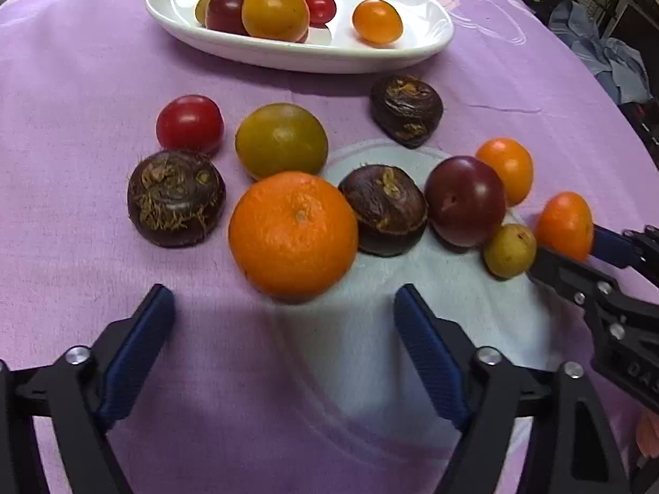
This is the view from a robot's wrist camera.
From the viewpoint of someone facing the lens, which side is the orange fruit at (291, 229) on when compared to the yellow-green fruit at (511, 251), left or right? Right.
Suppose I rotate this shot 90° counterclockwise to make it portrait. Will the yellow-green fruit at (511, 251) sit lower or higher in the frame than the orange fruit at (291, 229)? Higher.
